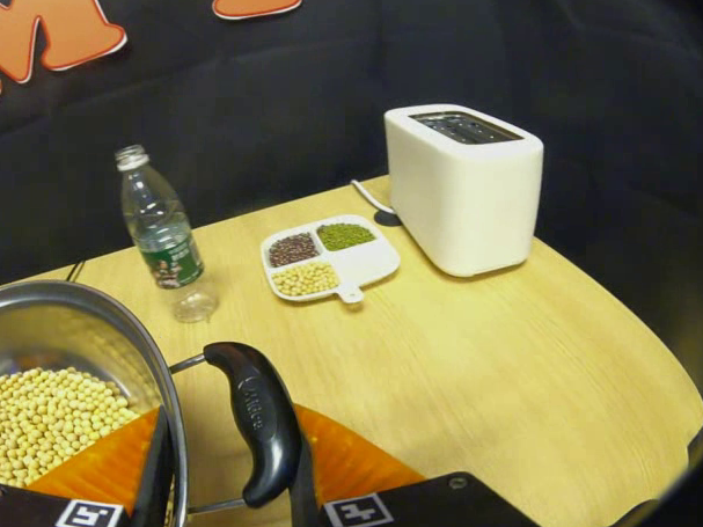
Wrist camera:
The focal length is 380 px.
The camera depth at the point at 184,68 is 18 inches.
From the viewpoint of this photo, the point at 2,262 is 18 inches away.
Along the camera's viewing axis, the point at 45,286 is 6 inches out.
The distance between the camera and the point at 453,59 comes out to 25 inches.
